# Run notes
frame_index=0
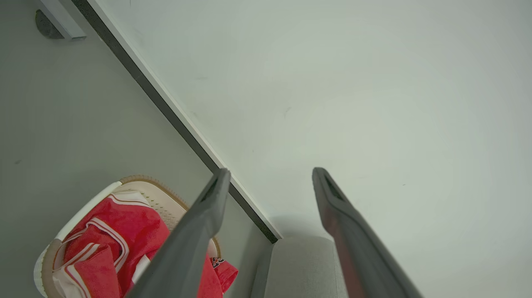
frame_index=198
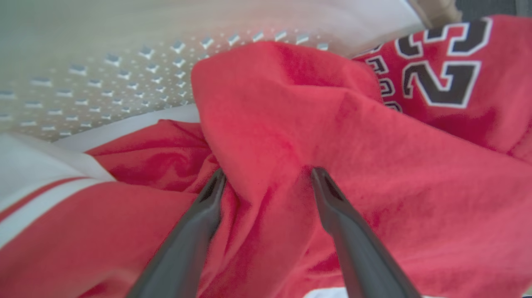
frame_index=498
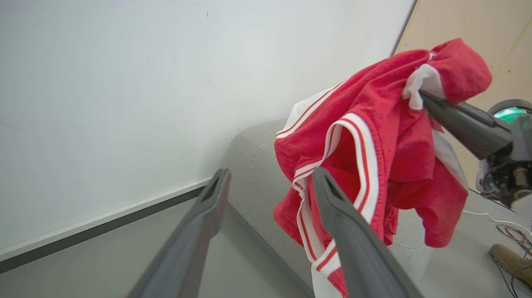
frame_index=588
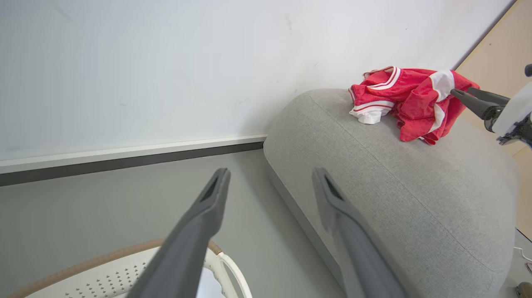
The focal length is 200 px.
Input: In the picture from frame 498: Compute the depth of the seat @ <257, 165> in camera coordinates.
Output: About 52.9 cm.
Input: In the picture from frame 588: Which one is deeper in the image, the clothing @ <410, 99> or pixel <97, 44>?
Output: The clothing @ <410, 99>.
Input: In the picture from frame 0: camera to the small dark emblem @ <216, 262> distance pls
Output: About 45.1 cm.
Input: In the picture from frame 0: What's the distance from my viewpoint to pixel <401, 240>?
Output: About 80.1 cm.
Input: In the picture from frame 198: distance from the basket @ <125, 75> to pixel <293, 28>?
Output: About 8.2 cm.
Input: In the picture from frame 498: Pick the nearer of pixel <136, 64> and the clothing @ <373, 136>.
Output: The clothing @ <373, 136>.
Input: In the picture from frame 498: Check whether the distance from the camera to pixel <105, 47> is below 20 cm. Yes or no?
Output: No.
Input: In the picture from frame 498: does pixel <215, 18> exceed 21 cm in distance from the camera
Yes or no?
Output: Yes.
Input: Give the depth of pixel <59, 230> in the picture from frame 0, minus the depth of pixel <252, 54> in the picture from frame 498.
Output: -29.2 cm.
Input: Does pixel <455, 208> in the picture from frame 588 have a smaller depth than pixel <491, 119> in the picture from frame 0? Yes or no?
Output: Yes.
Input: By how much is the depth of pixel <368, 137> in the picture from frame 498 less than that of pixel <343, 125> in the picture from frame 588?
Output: 27.4 cm.
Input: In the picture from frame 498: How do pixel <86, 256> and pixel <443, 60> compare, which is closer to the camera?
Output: Pixel <443, 60>.
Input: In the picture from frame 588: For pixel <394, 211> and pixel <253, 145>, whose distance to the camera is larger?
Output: Pixel <253, 145>.
